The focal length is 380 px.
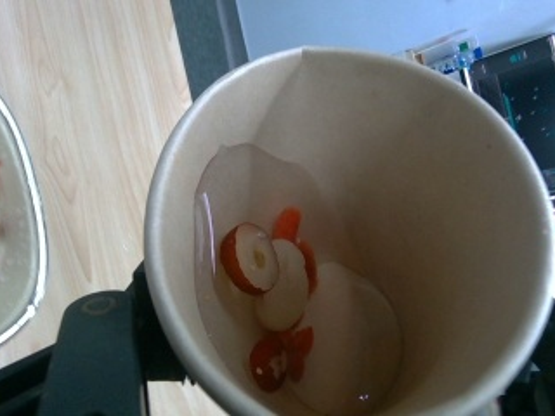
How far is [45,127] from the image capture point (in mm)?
336

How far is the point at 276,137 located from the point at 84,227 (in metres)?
0.292

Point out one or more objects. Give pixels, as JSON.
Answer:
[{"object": "paper cup", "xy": [349, 234]}]

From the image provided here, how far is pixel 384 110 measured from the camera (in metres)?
0.105

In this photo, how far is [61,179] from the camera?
338 millimetres

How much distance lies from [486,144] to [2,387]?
0.106m

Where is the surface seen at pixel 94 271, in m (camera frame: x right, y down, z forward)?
(-0.165, 0.057, 0.346)

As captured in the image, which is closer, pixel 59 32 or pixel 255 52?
pixel 59 32

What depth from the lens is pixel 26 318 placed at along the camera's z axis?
0.585ft

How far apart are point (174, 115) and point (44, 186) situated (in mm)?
187

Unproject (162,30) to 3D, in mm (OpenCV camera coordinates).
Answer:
(-146, -226, 483)

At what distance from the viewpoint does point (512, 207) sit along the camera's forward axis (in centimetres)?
7.8

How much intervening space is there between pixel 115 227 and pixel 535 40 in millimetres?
1758

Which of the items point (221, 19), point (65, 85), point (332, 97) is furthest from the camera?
point (221, 19)

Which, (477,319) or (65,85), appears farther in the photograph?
(65,85)

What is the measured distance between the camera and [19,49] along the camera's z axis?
0.331 m

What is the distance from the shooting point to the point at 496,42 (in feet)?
4.645

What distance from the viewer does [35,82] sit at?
0.337m
